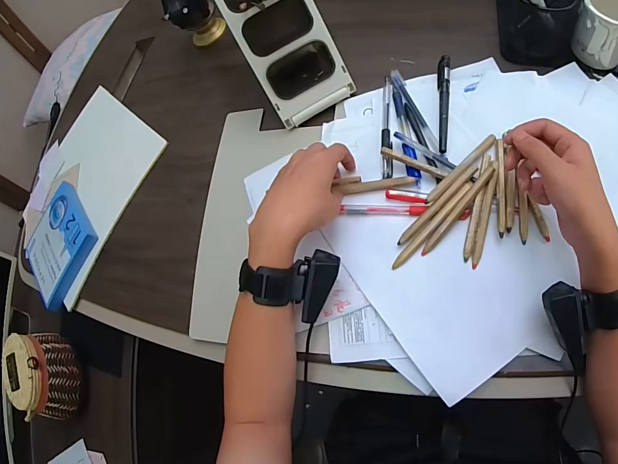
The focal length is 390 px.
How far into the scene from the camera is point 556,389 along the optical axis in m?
0.330

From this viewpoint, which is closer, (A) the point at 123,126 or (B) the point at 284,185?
(B) the point at 284,185

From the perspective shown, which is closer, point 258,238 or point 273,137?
point 258,238

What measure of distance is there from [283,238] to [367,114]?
22.8cm

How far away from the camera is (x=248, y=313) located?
1.178 feet

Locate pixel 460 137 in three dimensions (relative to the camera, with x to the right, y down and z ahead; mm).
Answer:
(173, -111, 423)

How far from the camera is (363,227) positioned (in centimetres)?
43.6

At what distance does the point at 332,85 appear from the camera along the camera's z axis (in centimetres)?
48.1

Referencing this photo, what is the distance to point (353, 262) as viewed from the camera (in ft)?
1.401

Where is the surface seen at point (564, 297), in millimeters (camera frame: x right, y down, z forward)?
(211, 59, 276)

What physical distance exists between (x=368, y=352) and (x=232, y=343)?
139mm

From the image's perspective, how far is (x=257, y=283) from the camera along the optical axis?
1.147 ft

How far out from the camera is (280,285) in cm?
34.9

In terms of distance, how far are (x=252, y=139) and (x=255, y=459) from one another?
1.303ft

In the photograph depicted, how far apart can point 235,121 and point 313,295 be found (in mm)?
305

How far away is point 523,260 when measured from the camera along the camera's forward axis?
0.365 m

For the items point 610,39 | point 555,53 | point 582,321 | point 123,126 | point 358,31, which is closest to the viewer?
point 582,321

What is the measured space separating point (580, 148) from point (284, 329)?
1.054 ft

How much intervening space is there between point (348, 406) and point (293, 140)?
397 mm

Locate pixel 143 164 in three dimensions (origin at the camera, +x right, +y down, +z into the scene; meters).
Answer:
(-0.279, -0.103, 0.603)

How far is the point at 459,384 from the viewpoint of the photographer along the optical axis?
1.123 feet

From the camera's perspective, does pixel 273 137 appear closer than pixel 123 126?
Yes

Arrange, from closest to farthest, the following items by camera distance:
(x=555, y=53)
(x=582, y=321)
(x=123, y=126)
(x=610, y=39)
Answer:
(x=582, y=321)
(x=610, y=39)
(x=555, y=53)
(x=123, y=126)
